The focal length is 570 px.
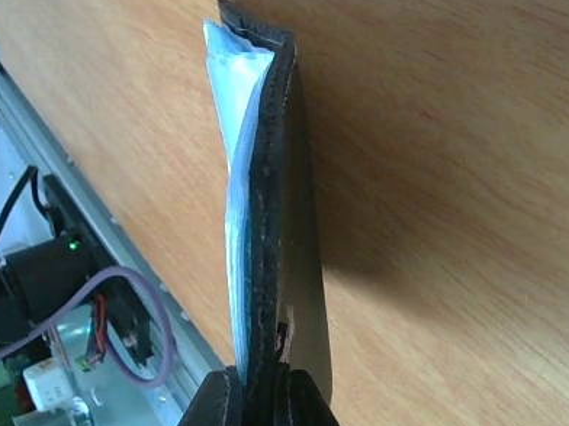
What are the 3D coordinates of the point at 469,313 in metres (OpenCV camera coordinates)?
(0.050, 0.027, 0.158)

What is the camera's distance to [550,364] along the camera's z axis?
14.2 centimetres

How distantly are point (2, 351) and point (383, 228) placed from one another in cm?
36.8

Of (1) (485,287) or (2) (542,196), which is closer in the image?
(2) (542,196)

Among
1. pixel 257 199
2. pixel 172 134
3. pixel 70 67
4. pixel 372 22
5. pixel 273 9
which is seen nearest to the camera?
pixel 257 199

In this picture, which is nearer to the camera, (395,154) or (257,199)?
(257,199)

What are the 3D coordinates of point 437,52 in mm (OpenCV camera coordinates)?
(36, -38, 137)

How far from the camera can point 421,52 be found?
14.0 cm

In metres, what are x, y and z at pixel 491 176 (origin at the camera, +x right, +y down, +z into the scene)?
(0.049, -0.009, 0.137)

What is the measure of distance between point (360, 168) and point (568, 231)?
0.06 metres

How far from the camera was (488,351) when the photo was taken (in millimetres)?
157

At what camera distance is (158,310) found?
1.252 feet

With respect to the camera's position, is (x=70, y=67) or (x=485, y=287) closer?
(x=485, y=287)

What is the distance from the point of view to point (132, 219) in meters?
0.38

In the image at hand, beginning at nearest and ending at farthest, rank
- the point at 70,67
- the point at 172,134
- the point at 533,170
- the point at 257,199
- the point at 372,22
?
the point at 257,199 < the point at 533,170 < the point at 372,22 < the point at 172,134 < the point at 70,67

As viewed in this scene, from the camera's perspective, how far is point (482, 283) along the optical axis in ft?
0.49

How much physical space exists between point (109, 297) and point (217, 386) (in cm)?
39.4

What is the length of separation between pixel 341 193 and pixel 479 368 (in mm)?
65

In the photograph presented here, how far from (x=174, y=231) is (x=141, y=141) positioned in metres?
0.05

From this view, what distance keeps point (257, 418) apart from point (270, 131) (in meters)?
0.04

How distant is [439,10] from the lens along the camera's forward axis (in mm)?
132

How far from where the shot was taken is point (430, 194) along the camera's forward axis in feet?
0.51

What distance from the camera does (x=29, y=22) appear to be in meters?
0.42
